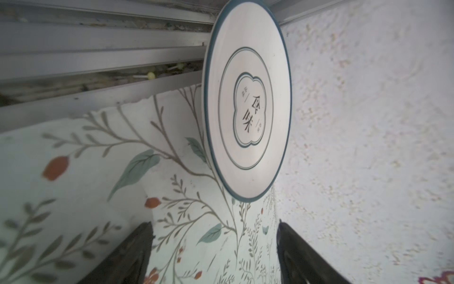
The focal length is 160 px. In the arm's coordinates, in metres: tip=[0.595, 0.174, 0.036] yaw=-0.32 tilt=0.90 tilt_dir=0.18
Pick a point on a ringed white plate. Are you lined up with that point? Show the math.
Ringed white plate: at (247, 103)
Where the gripper would land if lowered vertically: (177, 212)
Offset right in the picture: about 0.089 m
Offset up in the picture: about 0.082 m
Picture right, in the arm's axes = (cos(yaw), sin(yaw)) = (cos(-0.32), sin(-0.32)) = (0.949, -0.315)
Picture up, in the arm's axes = (-sin(yaw), cos(yaw)) = (0.315, 0.949)
Move = offset right * picture right + offset up * picture up = 0.089 * (0.949, -0.315) + 0.082 * (0.315, 0.949) = (0.110, 0.050) m
New position = tip + move = (0.595, 0.174) + (0.110, 0.050) = (0.705, 0.224) m
Length of the move = sqrt(0.110^2 + 0.050^2) = 0.121 m
Lined up (within 0.02 m)? 0.121 >= 0.02, so no
